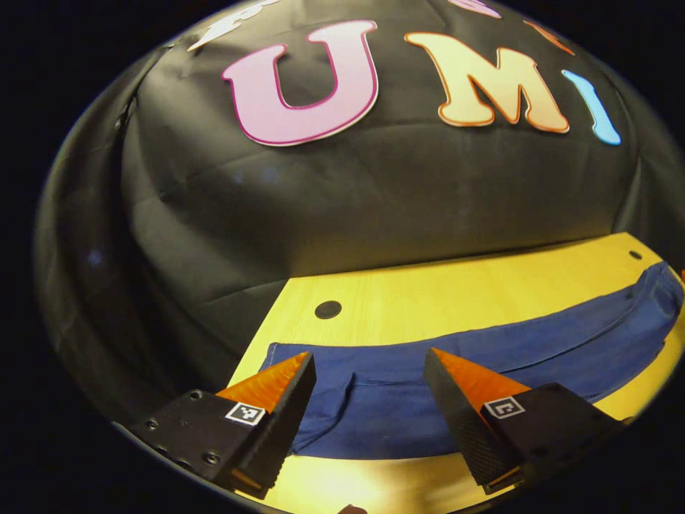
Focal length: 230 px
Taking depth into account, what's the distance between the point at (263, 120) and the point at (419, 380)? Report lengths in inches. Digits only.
16.5

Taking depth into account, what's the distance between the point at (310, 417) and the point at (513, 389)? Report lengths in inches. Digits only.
9.8

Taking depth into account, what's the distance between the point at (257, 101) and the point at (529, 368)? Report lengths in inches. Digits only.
20.1

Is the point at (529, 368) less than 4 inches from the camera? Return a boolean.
false

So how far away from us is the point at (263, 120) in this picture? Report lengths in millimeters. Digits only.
227

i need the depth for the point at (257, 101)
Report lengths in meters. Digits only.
0.203

